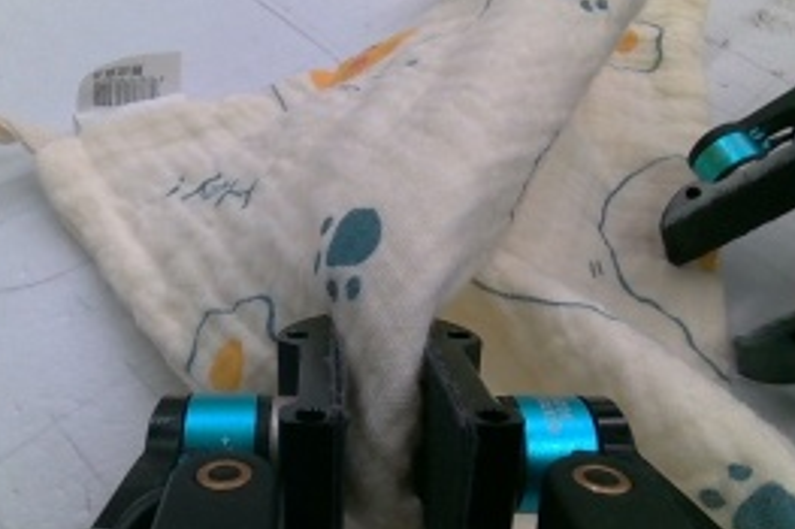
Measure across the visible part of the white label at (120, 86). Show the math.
Actual size ≈ 3.5 cm
Edges: (78, 101), (181, 65)
Size in the image = sqrt((181 - 78)^2 + (101 - 65)^2) = 109 px
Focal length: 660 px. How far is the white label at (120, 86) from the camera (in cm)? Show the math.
Distance from the camera = focal length * actual size / size in the image = 660 * 3.5 / 109 = 21.2 cm
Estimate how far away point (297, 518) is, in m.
0.079
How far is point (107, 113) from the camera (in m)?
0.188
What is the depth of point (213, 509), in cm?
6.4
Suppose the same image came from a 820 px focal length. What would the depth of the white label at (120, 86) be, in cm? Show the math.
Distance from the camera = focal length * actual size / size in the image = 820 * 3.5 / 109 = 26.3 cm
